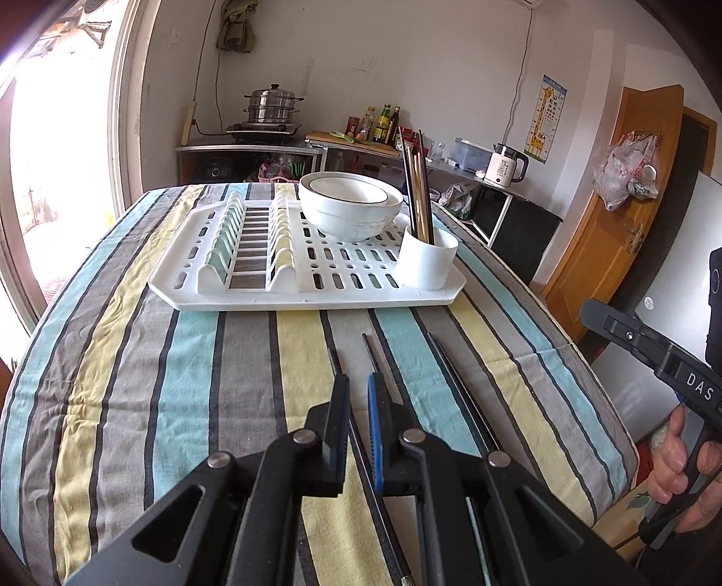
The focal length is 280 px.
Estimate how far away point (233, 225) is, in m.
0.351
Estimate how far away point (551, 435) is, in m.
0.211
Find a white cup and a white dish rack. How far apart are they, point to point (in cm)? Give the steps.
White cup: at (422, 265), depth ≈ 31.3 cm
White dish rack: at (237, 255), depth ≈ 32.4 cm
Gap across the image ≈ 22.8 cm
Depth gap = 32.4 - 31.3 = 1.1 cm
Total distance = sqrt(gap across the image^2 + depth gap^2) = sqrt(22.8^2 + 1.1^2) = 22.8 cm
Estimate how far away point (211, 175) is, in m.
1.180
